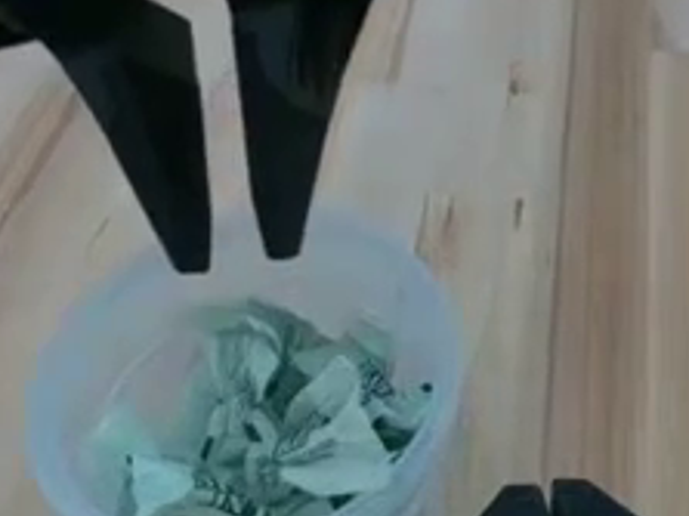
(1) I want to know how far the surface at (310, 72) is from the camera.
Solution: about 23.2 centimeters
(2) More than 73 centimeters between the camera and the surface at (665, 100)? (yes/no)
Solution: no
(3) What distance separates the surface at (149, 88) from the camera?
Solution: about 24.1 centimeters
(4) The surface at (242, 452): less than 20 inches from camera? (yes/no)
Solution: yes
